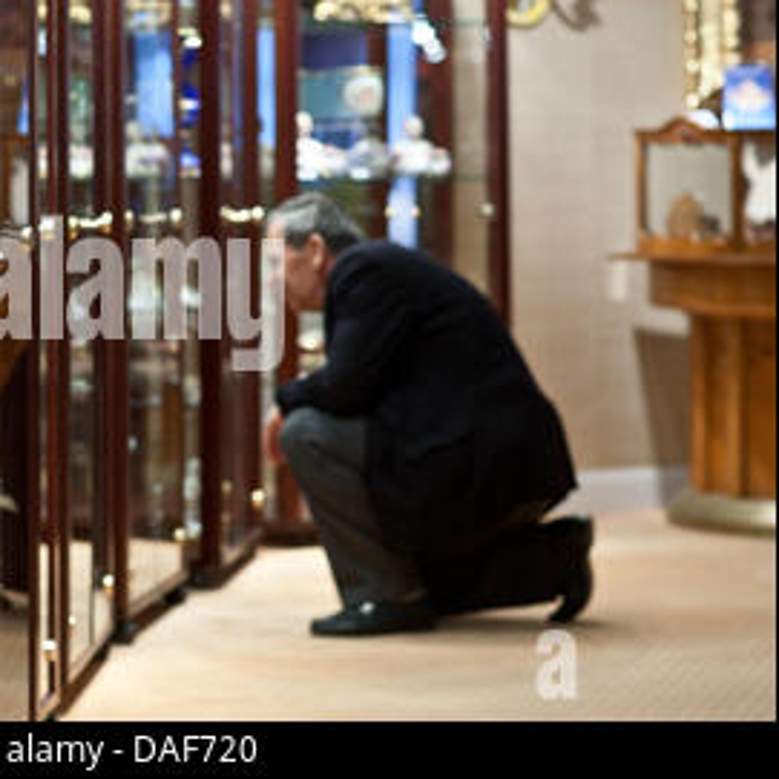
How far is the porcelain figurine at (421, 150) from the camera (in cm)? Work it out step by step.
Endpoints: (417, 115), (417, 177)
True span ≈ 16.9 cm
Apparent span = 177 - 115 = 62 px
Focal length ≈ 2210 px
Distance = focal length * true span / apparent span = 2210 * 16.9 / 62 = 602.4 cm
